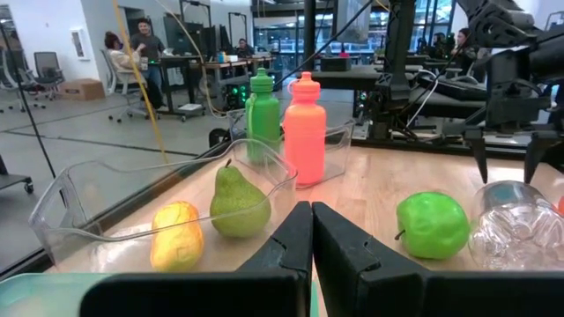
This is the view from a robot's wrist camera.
| the yellow fruit compared to the pear at column 240, row 199, nearer | the yellow fruit |
| Distance (the yellow fruit at column 177, row 249, the pear at column 240, row 199) | 9.1 centimeters |
| the pear at column 240, row 199 - width | 7.9 centimeters |
